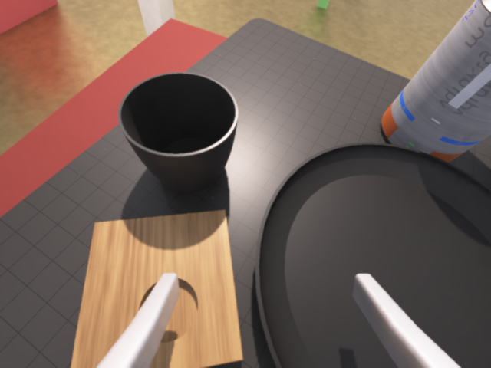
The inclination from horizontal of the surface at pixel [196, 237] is 0 deg.
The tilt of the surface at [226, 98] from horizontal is 88 deg.
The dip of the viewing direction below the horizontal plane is 60 deg.
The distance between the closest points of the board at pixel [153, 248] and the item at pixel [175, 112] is 1.7 centimeters.
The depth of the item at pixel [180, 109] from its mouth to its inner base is 5.5 centimeters.
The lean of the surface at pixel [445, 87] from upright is 0 deg.
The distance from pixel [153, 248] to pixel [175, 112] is 10.0 centimeters.
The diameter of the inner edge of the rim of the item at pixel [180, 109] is 6.6 centimeters.
